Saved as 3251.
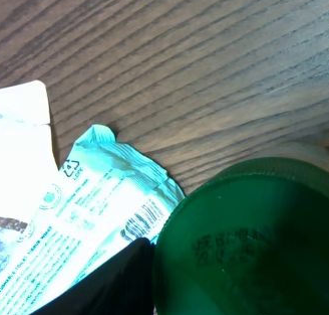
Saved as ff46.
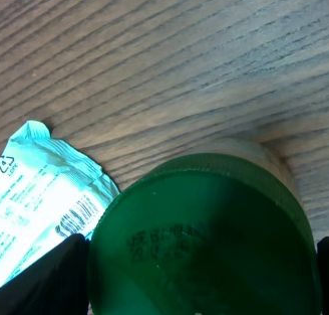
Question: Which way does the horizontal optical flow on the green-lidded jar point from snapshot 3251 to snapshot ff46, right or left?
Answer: Left.

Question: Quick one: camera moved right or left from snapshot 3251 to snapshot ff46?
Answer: Right.

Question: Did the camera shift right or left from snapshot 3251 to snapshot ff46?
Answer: Right.

